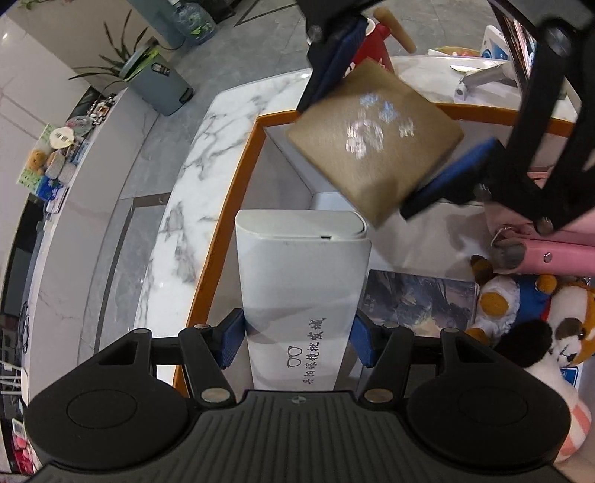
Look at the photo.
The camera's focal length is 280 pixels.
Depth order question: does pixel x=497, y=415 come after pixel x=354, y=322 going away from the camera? no
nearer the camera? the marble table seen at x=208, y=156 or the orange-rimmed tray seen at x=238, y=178 the orange-rimmed tray
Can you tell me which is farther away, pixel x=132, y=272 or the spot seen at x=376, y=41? pixel x=132, y=272
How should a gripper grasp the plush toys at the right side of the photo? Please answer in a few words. Gently, by the soft body.
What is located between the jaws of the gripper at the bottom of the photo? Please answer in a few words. A white, rounded block with dark writing.
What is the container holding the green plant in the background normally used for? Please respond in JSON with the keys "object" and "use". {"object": "plant pot", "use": "holding a growing plant"}
